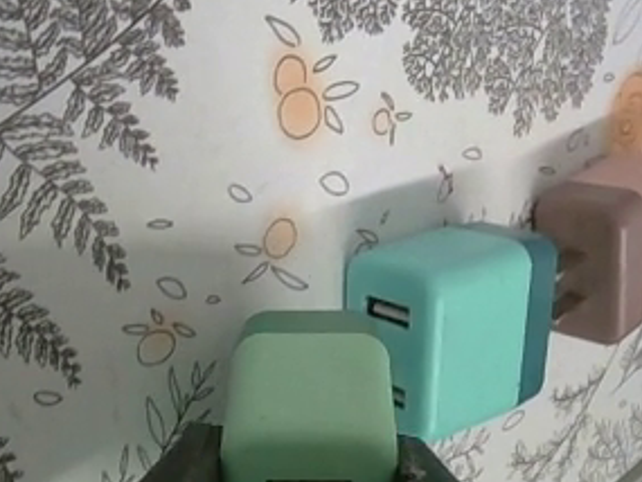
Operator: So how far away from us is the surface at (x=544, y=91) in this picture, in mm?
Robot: I'd estimate 235 millimeters.
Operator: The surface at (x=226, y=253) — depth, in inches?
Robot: Looks like 6.5 inches.
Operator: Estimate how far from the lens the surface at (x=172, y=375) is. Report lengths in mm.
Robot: Looks like 161 millimeters.
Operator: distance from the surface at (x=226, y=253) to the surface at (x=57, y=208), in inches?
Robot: Just about 1.5 inches.
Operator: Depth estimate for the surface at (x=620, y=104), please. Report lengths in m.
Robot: The surface at (x=620, y=104) sits about 0.268 meters away.
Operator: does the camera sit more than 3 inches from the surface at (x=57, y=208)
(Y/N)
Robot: Y.
